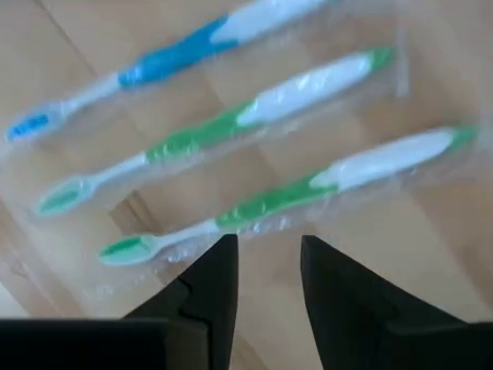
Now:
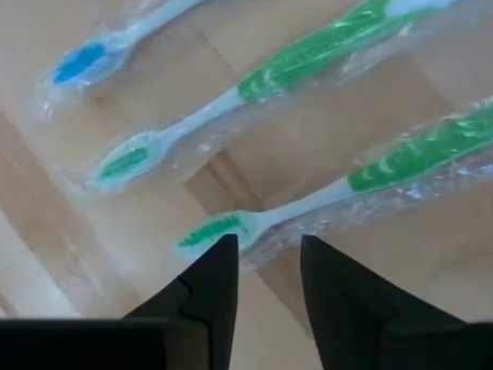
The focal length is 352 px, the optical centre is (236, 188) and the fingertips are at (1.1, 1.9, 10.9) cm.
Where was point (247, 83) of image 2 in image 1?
[152, 152]
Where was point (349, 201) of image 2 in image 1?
[216, 233]
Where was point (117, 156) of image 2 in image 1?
[56, 193]
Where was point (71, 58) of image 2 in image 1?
[25, 125]
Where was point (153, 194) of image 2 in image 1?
[83, 219]
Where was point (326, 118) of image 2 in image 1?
[204, 178]
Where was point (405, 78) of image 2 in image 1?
[254, 158]
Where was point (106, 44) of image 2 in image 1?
[52, 115]
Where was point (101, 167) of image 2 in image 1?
[44, 200]
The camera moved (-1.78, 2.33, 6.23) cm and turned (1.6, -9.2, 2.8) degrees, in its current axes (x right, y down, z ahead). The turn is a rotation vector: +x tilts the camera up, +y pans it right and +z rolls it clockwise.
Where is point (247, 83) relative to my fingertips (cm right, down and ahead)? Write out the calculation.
Match in image 1: (152, 152)
Lens distortion: small
With the camera's turn undone = (152, 152) rotated by (-1.6, 9.2, -2.8) degrees = (209, 165)
Parallax in y = 165 − 83 = 82 px
Pixels from centre = 165 − 188 = -23 px
Depth = (focal length × move down − pixels from centre × move ahead) / parallax = (352 × 2.33 − (-23) × 6.23) / 82 = (820.16 − (-143.29)) / 82 = 963.45 / 82 = 11.7 cm
Right of the camera = (x − centre x) × depth / focal length = (247 − 236) × 11.7 / 352 = 0.4 cm
Down from the camera = (y − centre y) × depth / focal length = (83 − 188) × 11.7 / 352 = -3.5 cm
From the fingertips = (right, down, depth) − fingertips = (0.4, -3.5, 11.7) − (1.1, 1.9, 10.9) = (-0.7, -5.4, 0.8) cm
Is that point where the fingertips would close? no
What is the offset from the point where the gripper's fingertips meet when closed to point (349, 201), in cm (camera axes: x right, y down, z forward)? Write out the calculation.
Match in image 1: (216, 233)
Lens distortion: small
With the camera's turn undone = (216, 233) rotated by (-1.6, 9.2, -2.8) degrees = (275, 243)
Parallax in x = 275 − 349 = -74 px
Pixels from centre = 275 − 236 = 39 px
Depth = (focal length × move right − pixels from centre × move ahead) / parallax = (352 × (-1.78) − 39 × 6.23) / (-74) = (-626.56 − 242.97) / (-74) = -869.53 / (-74) = 11.8 cm
Right of the camera = (x − centre x) × depth / focal length = (349 − 236) × 11.8 / 352 = 3.8 cm
Down from the camera = (y − centre y) × depth / focal length = (201 − 188) × 11.8 / 352 = 0.4 cm
From the fingertips = (right, down, depth) − fingertips = (3.8, 0.4, 11.8) − (1.1, 1.9, 10.9) = (2.7, -1.5, 0.9) cm
Is that point where the fingertips would close? maybe
